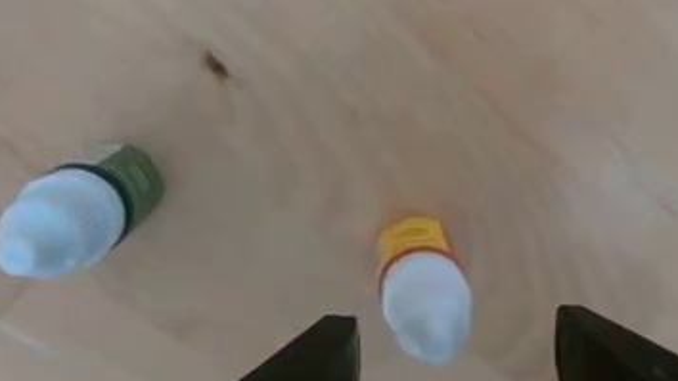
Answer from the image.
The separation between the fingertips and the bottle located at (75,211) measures 3 in.
